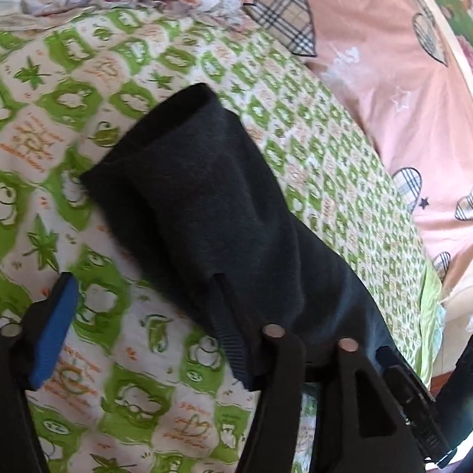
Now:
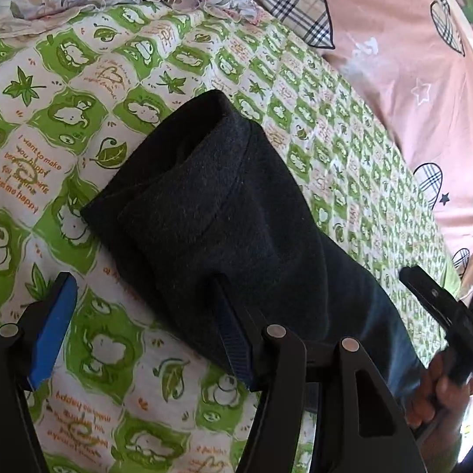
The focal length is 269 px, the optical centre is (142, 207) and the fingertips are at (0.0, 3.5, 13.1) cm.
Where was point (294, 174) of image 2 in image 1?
[270, 166]
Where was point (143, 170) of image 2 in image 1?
[133, 147]
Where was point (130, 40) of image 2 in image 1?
[125, 40]
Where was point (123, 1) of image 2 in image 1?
[120, 5]
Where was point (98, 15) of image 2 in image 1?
[97, 16]
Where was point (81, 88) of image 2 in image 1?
[81, 79]
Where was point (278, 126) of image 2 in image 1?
[256, 124]
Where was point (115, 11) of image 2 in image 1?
[112, 14]
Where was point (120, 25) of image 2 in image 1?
[117, 26]
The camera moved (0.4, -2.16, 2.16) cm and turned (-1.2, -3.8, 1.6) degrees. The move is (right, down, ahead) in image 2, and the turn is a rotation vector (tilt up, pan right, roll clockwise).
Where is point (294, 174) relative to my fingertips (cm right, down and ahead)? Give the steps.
In image 1: (270, 166)
Lens distortion: too large to triangulate
Depth ~ 24.1 cm
Right of the camera ~ 15.5 cm
Down from the camera ~ -3.3 cm
From the fingertips = (right, down, depth) - fingertips = (15.5, -3.3, 24.1) - (0.0, 3.5, 13.1) = (15.5, -6.8, 11.0) cm
Between the fingers? no
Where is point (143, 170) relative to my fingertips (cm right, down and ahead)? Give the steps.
In image 1: (133, 147)
Lens distortion: small
Corrected for the turn = (133, 147) rotated by (1.2, 3.8, -1.6) degrees = (149, 141)
Disparity in y = 141 - 170 = -29 px
Pixels from centre = 141 - 207 = -66 px
Depth = (focal length * move down - pixels from centre * move ahead) / disparity = (269 * (-2.16) - (-66) * 2.16) / (-29) = (-581.04 - (-142.56)) / (-29) = -438.48 / (-29) = 15.1 cm
Right of the camera = (x - centre x) * depth / focal length = (143 - 142) * 15.1 / 269 = 0.1 cm
Down from the camera = (y - centre y) * depth / focal length = (170 - 207) * 15.1 / 269 = -2.1 cm
From the fingertips = (right, down, depth) - fingertips = (0.1, -2.1, 15.1) - (0.0, 3.5, 13.1) = (0.1, -5.6, 2.0) cm
Between the fingers? no
